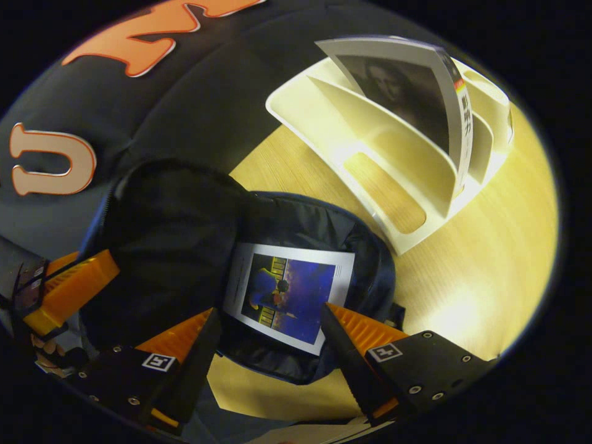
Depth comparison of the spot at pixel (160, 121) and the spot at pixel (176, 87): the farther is the spot at pixel (160, 121).
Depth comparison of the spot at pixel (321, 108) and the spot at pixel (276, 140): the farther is the spot at pixel (276, 140).
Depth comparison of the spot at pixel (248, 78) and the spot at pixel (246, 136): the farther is the spot at pixel (246, 136).
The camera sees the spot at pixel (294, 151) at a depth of 41.6 centimetres.
